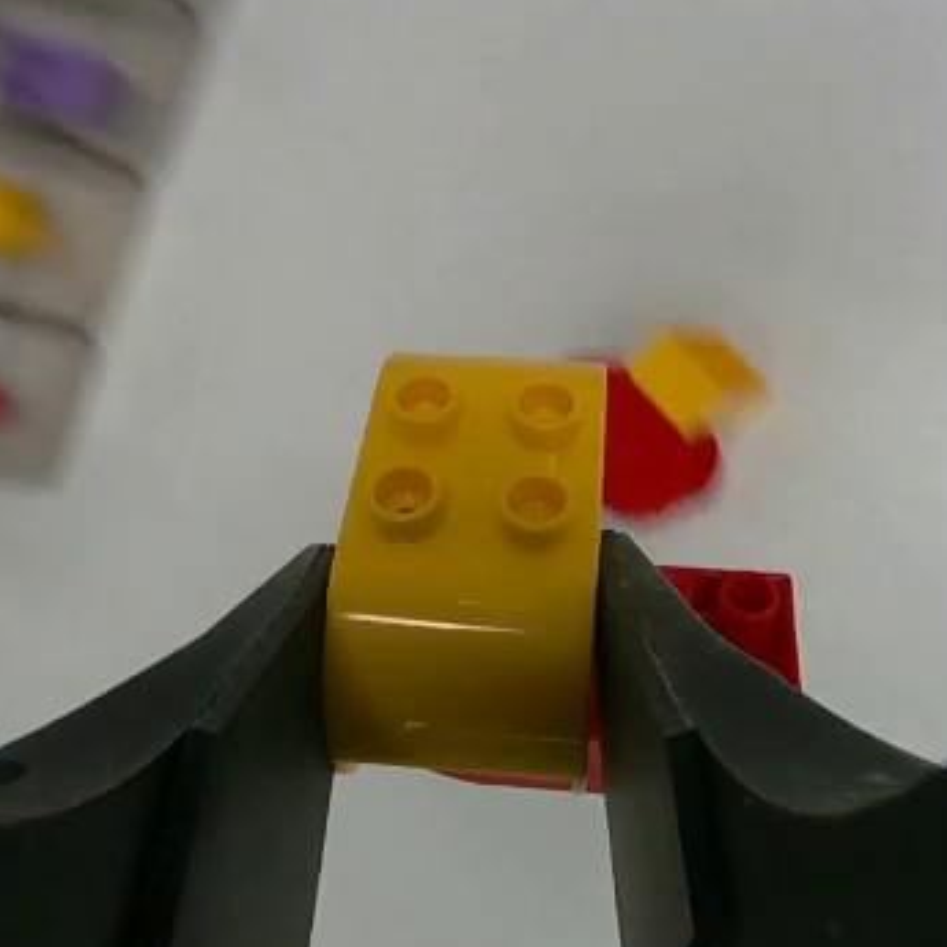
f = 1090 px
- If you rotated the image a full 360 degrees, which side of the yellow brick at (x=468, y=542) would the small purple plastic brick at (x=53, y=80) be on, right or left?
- left
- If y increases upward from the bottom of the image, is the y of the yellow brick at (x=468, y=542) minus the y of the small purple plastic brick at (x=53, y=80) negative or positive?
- negative
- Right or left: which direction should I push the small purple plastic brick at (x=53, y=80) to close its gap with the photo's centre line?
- right
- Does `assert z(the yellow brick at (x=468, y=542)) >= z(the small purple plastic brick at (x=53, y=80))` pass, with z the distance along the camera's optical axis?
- no
